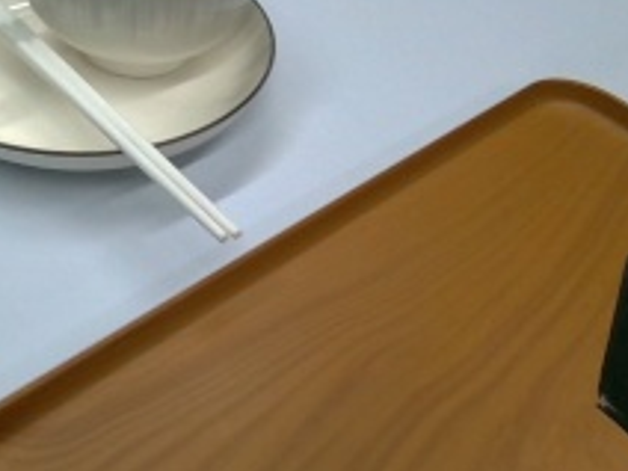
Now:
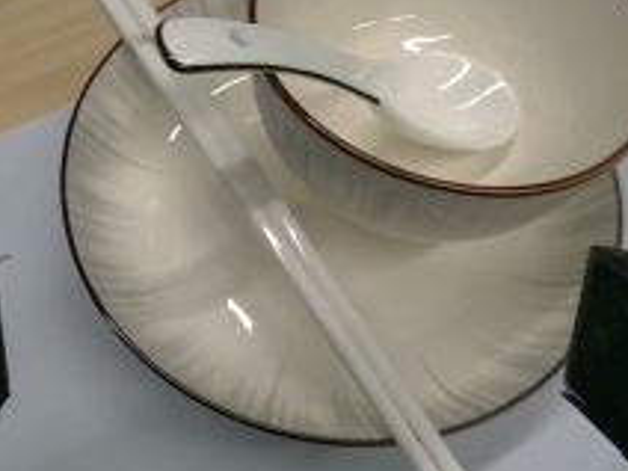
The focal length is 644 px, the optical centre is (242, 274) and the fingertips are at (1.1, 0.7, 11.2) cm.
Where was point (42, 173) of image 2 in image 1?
out of view
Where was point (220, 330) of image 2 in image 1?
[20, 135]
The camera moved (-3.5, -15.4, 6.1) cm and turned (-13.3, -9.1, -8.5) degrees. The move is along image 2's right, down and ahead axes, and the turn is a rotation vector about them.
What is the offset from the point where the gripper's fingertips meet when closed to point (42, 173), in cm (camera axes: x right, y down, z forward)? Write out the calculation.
Same point in image 1: out of view, so can't triangulate
Depth by eye: about 24.2 cm
Right of the camera = (x - centre x) * depth / focal length = (42 - 242) * 24.2 / 644 = -7.5 cm
Down from the camera = (y - centre y) * depth / focal length = (173 - 274) * 24.2 / 644 = -3.8 cm
Offset = (right, down, depth) - fingertips = (-7.5, -3.8, 24.2) - (1.1, 0.7, 11.2) = (-8.6, -4.5, 13.0) cm
Between the fingers? no
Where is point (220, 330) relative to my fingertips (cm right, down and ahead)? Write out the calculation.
Same point in image 1: (20, 135)
Lens distortion: small
Without the rotation = (20, 135) rotated by (13.3, 9.1, 8.5) degrees = (151, -50)
Parallax in y = -50 - 330 = -380 px
Pixels from centre = -50 - 274 = -324 px
Depth = (focal length * move down - pixels from centre * move ahead) / parallax = (644 * (-15.4) - (-324) * 6.1) / (-380) = (-9917.6 - (-1976.4)) / (-380) = -7941.2 / (-380) = 20.9 cm
Right of the camera = (x - centre x) * depth / focal length = (220 - 242) * 20.9 / 644 = -0.7 cm
Down from the camera = (y - centre y) * depth / focal length = (330 - 274) * 20.9 / 644 = 1.8 cm
Offset = (right, down, depth) - fingertips = (-0.7, 1.8, 20.9) - (1.1, 0.7, 11.2) = (-1.8, 1.1, 9.7) cm
Between the fingers? no
